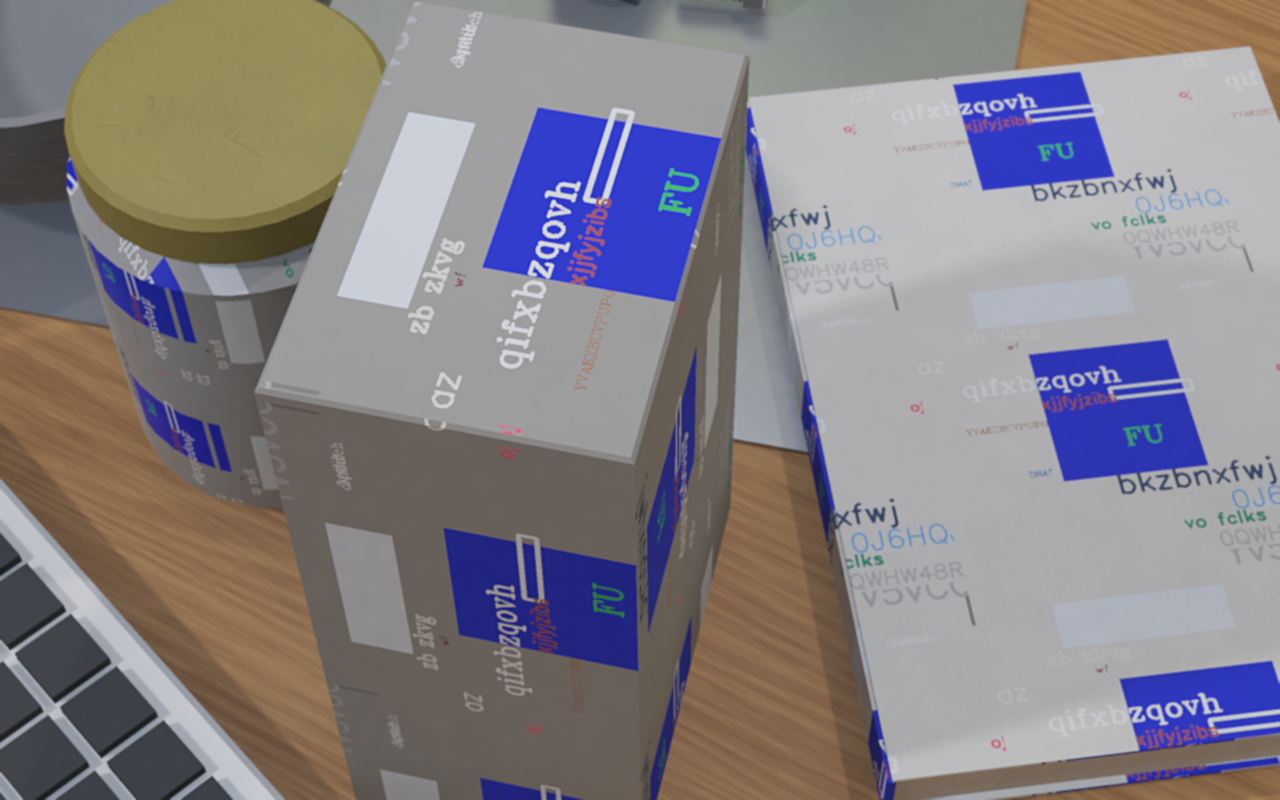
**Question:** which is deeper the box at (516,406) or the jar at (211,207)
**Answer:** My answer is the jar.

**Question:** Distance, the box at (516,406) to the spot at pixel (93,36)?
**Answer:** ~0.324 metres

**Question:** Which is closer to where the photo was taken from, the spot at pixel (132,64) or the spot at pixel (93,36)?
**Answer:** The spot at pixel (132,64) is in front.

**Question:** hey which is further back, the spot at pixel (824,455) or the spot at pixel (413,700)
**Answer:** The spot at pixel (824,455) is further.

**Question:** what depth is the spot at pixel (944,651) at
**Answer:** The camera is 0.543 metres from the spot at pixel (944,651).

**Question:** What is the distance between the jar at (211,207) and the spot at pixel (987,665), measured point to point?
**Answer:** It comes to 0.206 metres.

